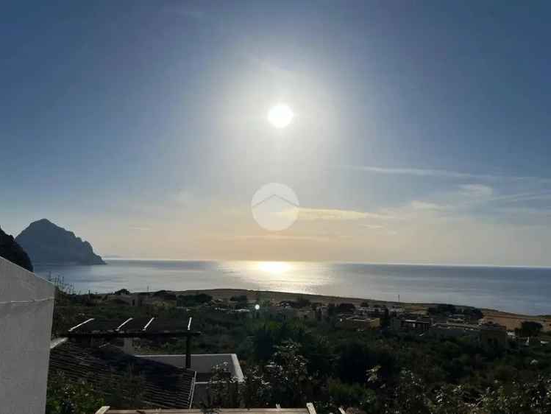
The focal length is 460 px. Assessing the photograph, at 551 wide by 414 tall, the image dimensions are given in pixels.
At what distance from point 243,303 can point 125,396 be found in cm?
3526

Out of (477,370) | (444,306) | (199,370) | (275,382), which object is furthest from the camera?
(444,306)

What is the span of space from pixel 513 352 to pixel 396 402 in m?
16.6

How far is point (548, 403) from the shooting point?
7.28 meters

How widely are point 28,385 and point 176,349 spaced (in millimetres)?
16156

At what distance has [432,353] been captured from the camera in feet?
65.4

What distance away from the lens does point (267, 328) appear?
560 inches

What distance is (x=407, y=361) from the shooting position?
17.2 metres

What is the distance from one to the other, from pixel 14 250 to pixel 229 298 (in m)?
23.1

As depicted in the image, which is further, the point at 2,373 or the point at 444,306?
the point at 444,306

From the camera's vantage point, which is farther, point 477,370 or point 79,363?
point 477,370

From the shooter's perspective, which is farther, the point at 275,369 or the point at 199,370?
the point at 199,370

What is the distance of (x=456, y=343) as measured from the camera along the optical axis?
22.8 metres

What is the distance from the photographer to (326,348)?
13.6 metres

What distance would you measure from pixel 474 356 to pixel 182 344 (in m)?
12.5

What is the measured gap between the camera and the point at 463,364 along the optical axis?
18551mm

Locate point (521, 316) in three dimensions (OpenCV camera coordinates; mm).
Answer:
(28899, 12867, 54395)

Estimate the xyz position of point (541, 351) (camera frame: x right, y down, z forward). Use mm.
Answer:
(12539, 6798, 21836)

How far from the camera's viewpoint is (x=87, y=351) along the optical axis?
9.53 metres

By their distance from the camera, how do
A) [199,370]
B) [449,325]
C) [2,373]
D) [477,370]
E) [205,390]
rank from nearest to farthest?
[2,373]
[205,390]
[199,370]
[477,370]
[449,325]

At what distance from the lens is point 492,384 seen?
1518 cm

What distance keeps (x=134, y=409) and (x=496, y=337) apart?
21740mm

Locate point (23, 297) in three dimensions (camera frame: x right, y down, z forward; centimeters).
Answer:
(-132, 48, 242)
